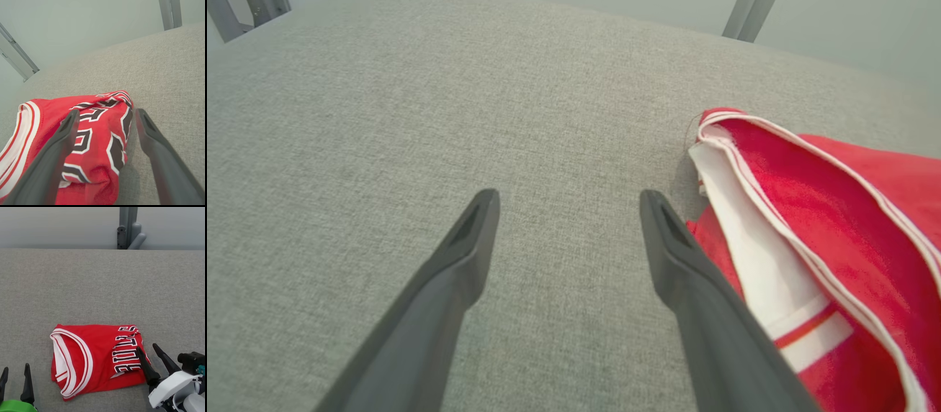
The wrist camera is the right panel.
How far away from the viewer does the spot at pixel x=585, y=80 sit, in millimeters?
Approximately 253 mm
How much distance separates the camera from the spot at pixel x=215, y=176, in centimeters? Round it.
Approximately 16 cm
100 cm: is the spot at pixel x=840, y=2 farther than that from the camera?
Nope
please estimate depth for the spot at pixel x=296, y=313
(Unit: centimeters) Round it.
Approximately 13 cm
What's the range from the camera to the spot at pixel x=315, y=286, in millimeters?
Approximately 136 mm
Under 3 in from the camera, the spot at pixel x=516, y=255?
Nope
